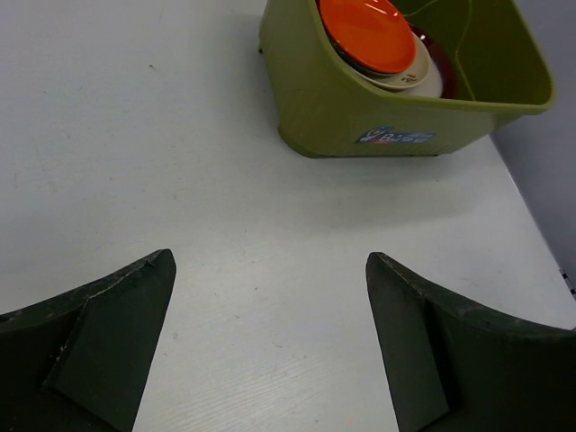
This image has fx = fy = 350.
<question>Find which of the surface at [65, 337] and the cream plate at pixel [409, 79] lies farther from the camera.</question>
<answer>The cream plate at pixel [409, 79]</answer>
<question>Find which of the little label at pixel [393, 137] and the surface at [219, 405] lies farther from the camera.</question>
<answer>The little label at pixel [393, 137]</answer>
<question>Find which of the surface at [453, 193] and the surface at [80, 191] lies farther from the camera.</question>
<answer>The surface at [453, 193]</answer>
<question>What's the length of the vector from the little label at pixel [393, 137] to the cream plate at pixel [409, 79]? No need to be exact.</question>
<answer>10 cm</answer>
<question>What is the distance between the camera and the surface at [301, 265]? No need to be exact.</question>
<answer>43 cm</answer>
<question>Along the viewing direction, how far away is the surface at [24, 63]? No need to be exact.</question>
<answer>39 cm</answer>
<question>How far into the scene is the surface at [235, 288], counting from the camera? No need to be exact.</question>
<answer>39 cm</answer>
